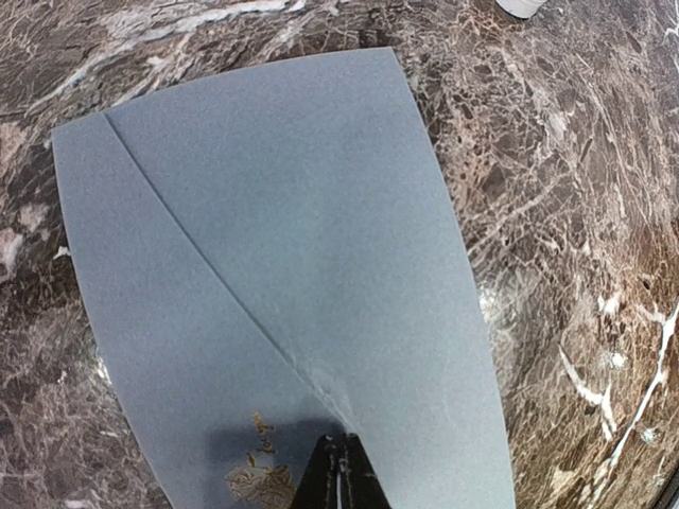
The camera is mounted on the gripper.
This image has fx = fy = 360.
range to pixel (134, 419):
3.3 in
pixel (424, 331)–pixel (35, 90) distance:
5.8 in
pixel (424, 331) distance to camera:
4.1 in
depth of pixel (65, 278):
3.3 in
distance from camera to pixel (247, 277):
3.7 in
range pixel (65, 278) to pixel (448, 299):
4.4 in
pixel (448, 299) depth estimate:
4.1 in
